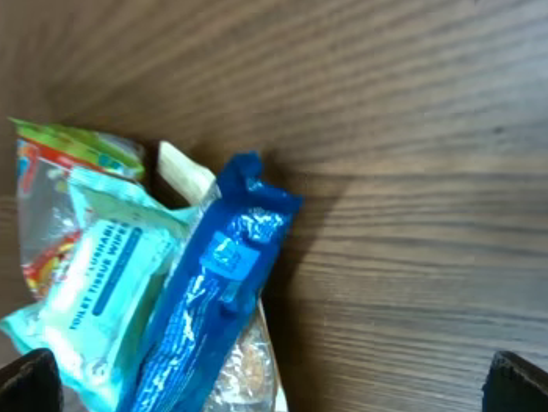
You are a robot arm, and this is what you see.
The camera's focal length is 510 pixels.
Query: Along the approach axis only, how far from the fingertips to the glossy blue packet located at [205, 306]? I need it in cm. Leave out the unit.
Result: 11.8
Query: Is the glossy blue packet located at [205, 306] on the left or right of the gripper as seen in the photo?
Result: left
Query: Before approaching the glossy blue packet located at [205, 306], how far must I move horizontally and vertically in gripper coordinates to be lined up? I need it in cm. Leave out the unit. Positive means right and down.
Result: [-3.0, 7.3]
